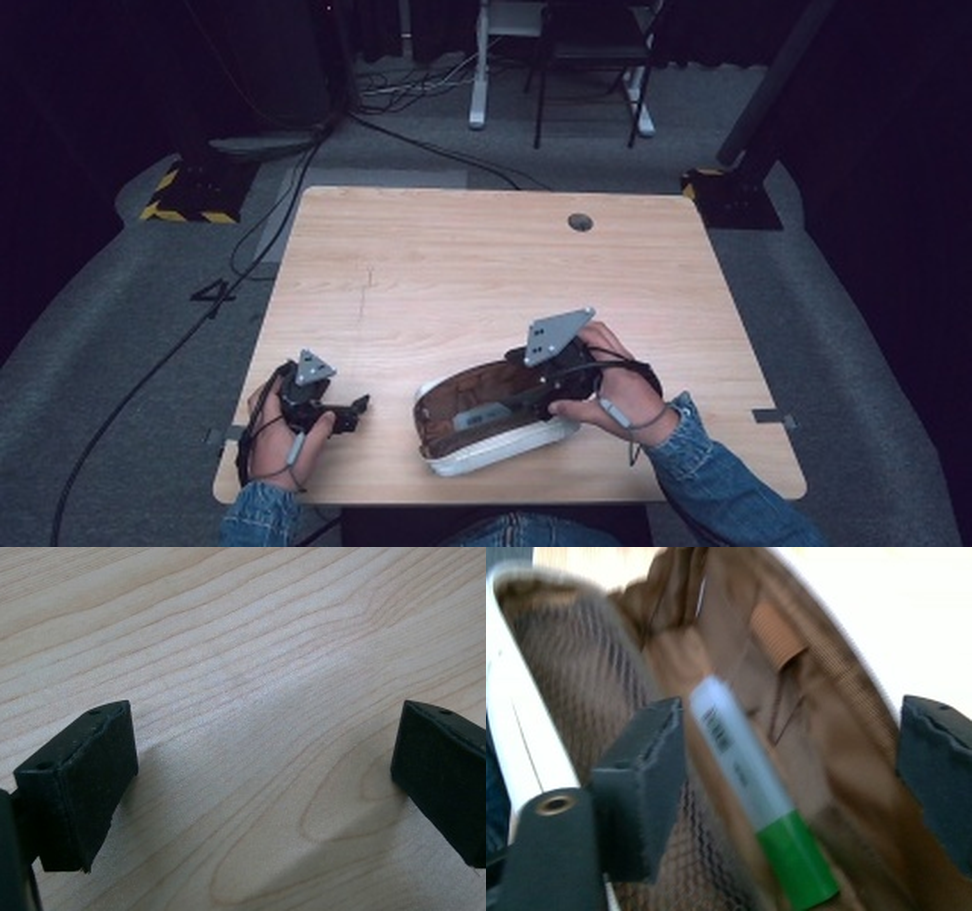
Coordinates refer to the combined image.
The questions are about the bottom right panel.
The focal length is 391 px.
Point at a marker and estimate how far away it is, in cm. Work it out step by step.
Pixel: (755, 791)
Endpoints: (741, 803), (779, 783)
Span in the image = √((779 - 741)² + (803 - 783)²) = 43 px
True span ≈ 2.1 cm
Distance from the camera = focal length · true span / span in the image = 391 · 2.1 / 43 = 19.1 cm
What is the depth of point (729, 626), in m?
0.188
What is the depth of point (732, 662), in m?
0.198
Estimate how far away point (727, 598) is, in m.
0.181
